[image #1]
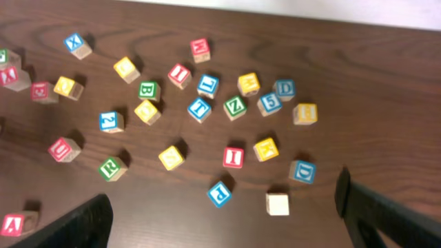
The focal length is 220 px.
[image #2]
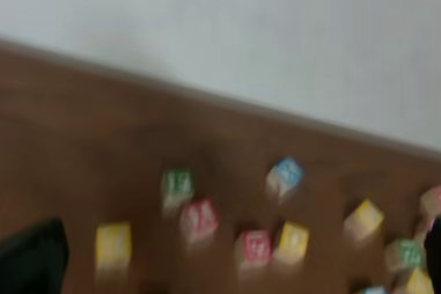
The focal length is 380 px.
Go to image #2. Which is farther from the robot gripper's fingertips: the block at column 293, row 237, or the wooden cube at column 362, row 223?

the wooden cube

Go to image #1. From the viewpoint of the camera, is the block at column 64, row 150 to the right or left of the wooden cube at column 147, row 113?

left

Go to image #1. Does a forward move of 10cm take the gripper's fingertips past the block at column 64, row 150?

no

